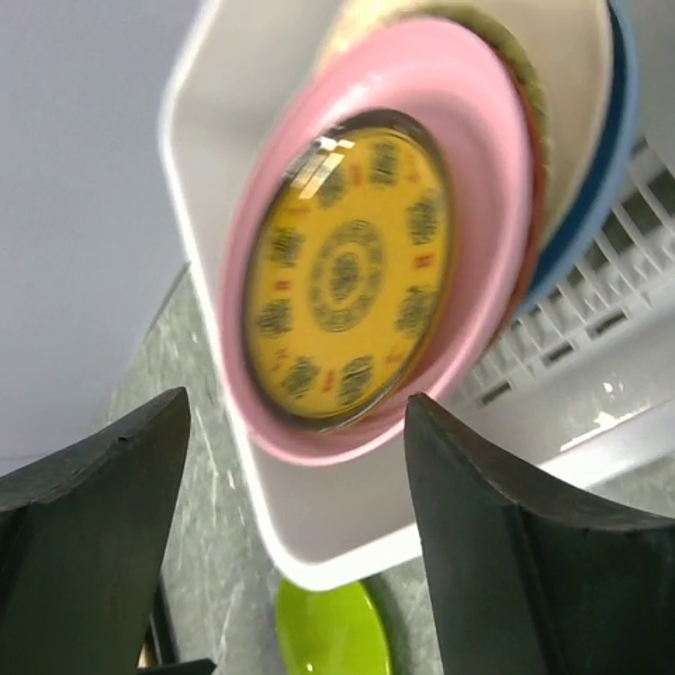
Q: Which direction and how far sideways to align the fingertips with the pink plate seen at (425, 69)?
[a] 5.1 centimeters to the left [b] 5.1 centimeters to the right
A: [b]
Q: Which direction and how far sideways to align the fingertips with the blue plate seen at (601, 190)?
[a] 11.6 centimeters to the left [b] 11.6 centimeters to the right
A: [b]
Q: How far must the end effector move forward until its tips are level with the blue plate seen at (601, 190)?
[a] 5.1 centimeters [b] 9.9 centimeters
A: [b]
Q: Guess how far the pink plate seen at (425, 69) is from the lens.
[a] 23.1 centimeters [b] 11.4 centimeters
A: [a]
